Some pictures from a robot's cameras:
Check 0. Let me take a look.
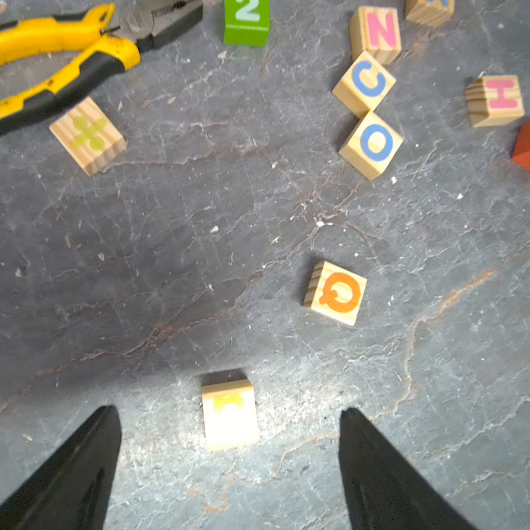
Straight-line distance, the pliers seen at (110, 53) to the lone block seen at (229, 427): 21.4cm.
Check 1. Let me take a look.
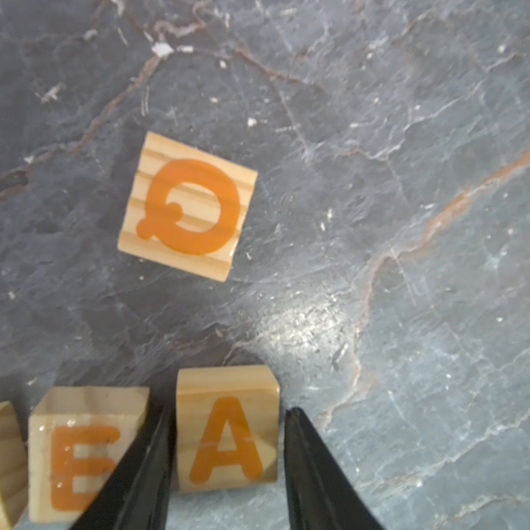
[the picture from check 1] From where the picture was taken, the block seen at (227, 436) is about 8.4cm away.
